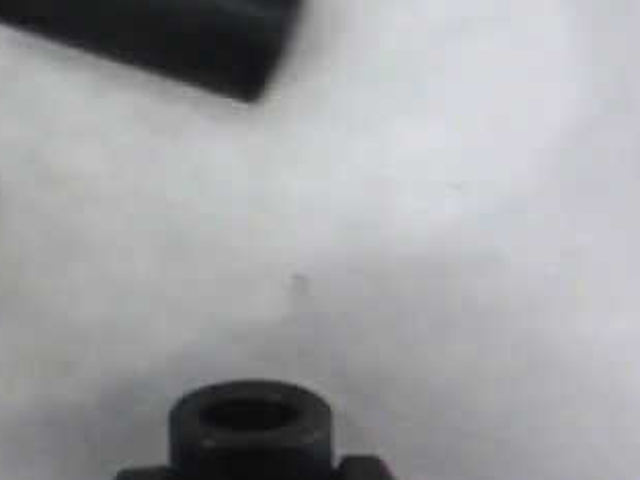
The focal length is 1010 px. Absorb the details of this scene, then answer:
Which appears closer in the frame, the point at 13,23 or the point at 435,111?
the point at 13,23

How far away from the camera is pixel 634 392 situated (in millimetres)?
173

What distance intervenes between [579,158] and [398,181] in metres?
0.029

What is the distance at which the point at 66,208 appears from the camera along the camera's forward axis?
0.158m

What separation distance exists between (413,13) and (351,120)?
0.062ft

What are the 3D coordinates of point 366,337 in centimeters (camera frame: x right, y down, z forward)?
(0.8, 1.6, 16.7)

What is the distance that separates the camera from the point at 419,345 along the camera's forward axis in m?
0.168

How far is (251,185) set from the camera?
6.34 inches

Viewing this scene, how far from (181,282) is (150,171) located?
0.061 ft

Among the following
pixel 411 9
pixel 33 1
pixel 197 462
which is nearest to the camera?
pixel 197 462

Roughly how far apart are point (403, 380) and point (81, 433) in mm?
54

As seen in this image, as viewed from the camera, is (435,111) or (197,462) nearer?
(197,462)

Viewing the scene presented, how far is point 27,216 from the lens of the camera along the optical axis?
0.517ft

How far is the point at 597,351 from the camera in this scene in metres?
0.171

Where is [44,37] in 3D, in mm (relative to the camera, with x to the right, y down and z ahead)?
(-40, -29, 144)

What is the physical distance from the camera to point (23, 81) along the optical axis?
15.5 cm

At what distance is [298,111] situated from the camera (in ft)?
0.525

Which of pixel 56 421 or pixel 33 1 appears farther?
pixel 56 421

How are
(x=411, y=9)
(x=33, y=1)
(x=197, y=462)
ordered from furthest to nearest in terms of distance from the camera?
1. (x=411, y=9)
2. (x=33, y=1)
3. (x=197, y=462)

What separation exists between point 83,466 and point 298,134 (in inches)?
2.56

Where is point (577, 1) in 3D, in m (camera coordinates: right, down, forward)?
(0.040, -0.037, 0.163)

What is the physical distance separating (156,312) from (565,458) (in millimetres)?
72

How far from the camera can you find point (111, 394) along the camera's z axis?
0.163 meters
